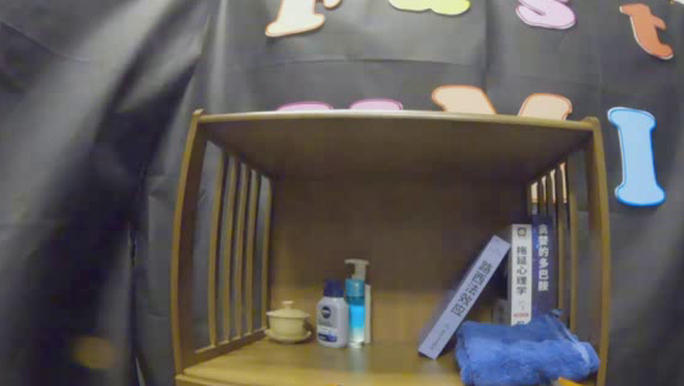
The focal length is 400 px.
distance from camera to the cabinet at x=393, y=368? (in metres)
about 0.542 m

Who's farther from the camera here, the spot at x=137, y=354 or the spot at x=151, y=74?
the spot at x=151, y=74

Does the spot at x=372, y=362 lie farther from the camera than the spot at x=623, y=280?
nope

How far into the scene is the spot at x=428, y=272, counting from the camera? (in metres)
about 0.798 m

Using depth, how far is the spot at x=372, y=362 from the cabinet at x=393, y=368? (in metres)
about 0.050 m

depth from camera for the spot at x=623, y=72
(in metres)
about 0.943 m

